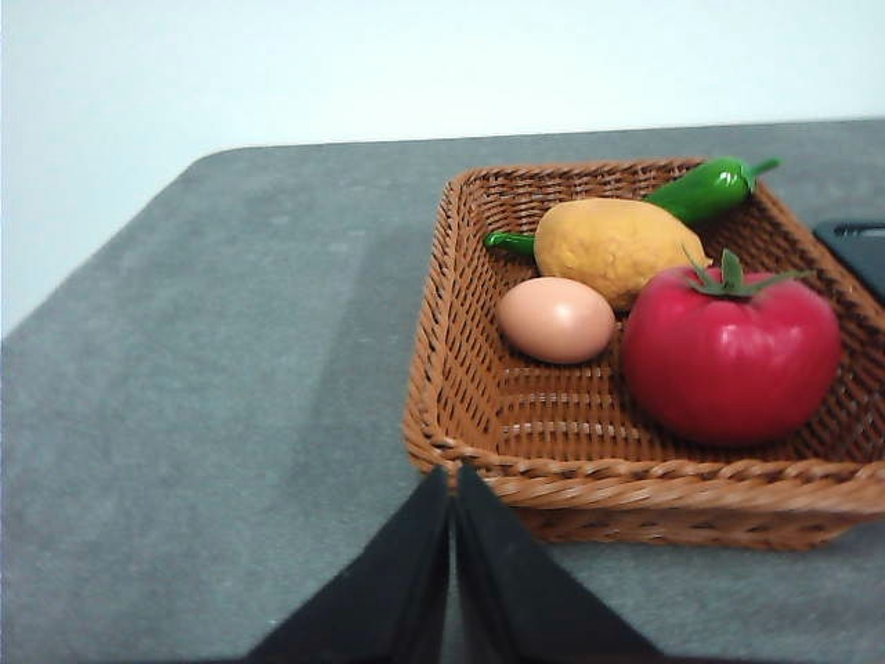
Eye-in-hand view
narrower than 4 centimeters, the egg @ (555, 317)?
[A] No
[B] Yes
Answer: A
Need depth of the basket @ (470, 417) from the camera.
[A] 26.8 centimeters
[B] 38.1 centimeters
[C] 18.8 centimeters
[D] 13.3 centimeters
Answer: A
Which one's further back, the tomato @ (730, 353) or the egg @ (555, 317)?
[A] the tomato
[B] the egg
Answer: B
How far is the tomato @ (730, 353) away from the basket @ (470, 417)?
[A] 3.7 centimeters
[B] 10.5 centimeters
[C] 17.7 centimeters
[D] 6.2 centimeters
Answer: B
